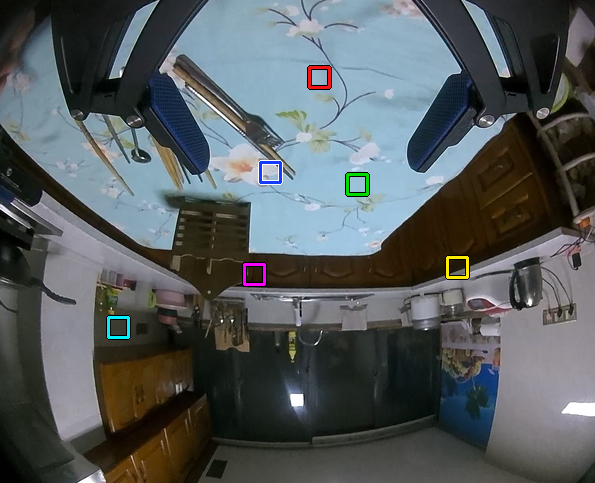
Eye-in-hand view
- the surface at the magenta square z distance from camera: 1.447 metres.
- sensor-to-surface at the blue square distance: 0.356 metres.
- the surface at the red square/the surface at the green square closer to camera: The surface at the red square.
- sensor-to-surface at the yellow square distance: 1.045 metres.
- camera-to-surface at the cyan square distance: 1.187 metres.
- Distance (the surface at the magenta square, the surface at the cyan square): 1.035 metres.
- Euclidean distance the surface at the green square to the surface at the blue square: 0.142 metres.
